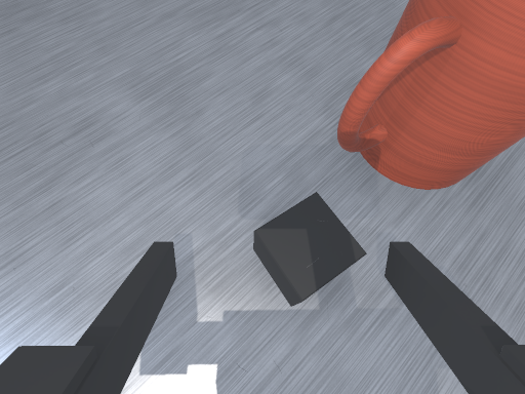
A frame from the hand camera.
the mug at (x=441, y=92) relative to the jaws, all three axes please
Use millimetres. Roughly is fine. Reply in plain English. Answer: 67 millimeters right, 75 millimeters up and 8 millimeters forward in the gripper frame.
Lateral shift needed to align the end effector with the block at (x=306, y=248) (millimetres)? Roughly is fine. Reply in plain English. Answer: 10 millimeters right, approximately.
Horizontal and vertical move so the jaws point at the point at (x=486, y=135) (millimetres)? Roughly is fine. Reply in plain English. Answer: 91 millimeters right and 57 millimeters up, roughly.
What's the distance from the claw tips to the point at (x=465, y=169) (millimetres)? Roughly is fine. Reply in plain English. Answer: 113 millimeters, roughly.
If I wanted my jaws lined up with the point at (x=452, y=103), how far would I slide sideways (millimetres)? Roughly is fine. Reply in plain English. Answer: Close to 71 millimeters right.
